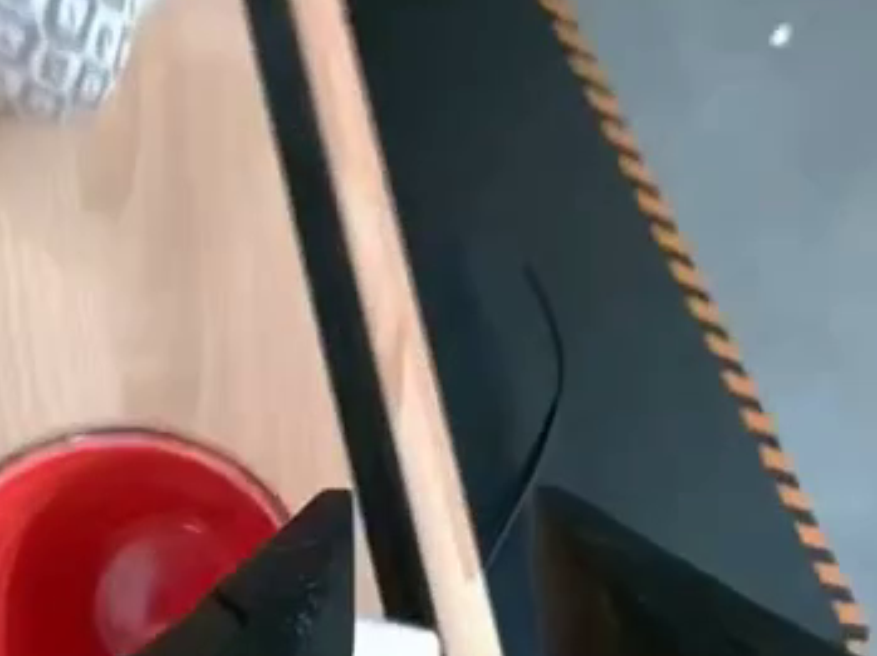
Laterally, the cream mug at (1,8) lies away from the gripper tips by 0.114 metres left.
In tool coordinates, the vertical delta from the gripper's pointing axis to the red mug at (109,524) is 0.071 metres down.
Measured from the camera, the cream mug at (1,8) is 0.225 metres away.
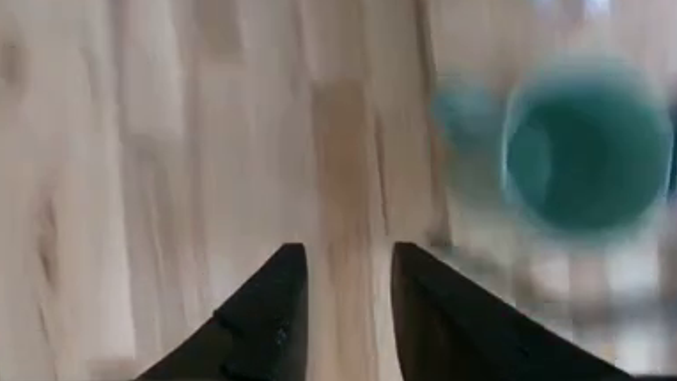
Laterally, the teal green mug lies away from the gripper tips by 0.137 metres right.
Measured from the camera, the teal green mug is 0.314 metres away.
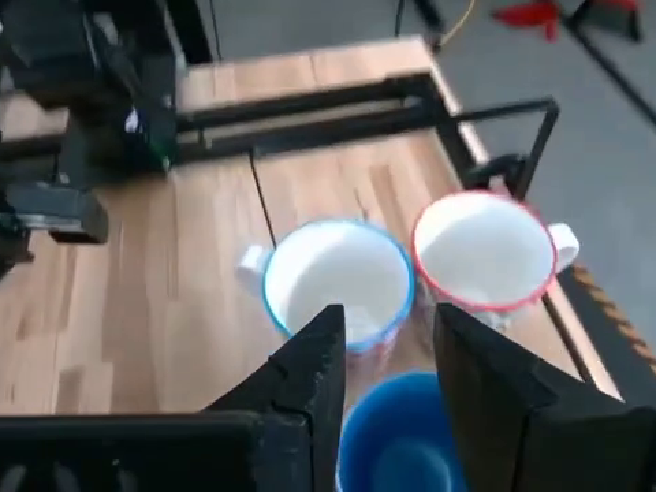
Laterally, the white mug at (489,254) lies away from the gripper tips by 0.071 metres right.
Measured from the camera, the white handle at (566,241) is 0.273 metres away.
